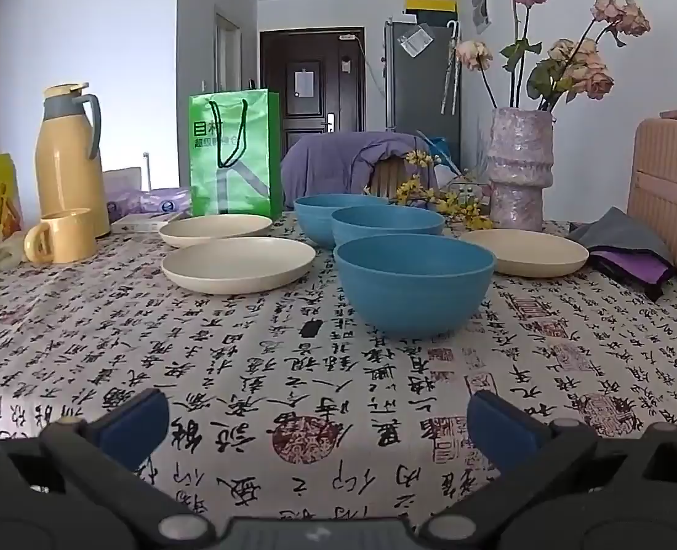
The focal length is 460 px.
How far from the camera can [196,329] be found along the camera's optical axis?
0.418m

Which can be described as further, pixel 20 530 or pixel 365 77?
pixel 365 77

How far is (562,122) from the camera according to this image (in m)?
1.360

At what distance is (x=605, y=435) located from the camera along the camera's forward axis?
25.3 cm

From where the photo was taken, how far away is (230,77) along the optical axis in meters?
4.077

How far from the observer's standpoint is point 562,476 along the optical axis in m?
0.067

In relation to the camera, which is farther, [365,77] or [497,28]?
[365,77]

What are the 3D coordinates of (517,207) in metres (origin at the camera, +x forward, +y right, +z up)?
(0.823, 0.341, 0.130)

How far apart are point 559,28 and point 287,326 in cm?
147.5

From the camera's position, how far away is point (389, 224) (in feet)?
2.100

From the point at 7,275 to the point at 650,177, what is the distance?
3.454 ft

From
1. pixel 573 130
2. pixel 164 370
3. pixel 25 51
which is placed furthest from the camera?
pixel 25 51

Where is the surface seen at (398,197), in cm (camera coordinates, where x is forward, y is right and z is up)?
(86.0, 11.4, 14.7)

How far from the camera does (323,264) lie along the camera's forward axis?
2.040ft

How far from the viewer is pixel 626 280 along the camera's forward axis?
1.798ft

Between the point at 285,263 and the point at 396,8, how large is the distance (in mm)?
4913

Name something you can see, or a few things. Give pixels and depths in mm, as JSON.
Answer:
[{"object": "green bag", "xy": [236, 162], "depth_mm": 870}, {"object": "table", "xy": [257, 383], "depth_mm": 328}]

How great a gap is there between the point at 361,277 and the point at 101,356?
234 millimetres
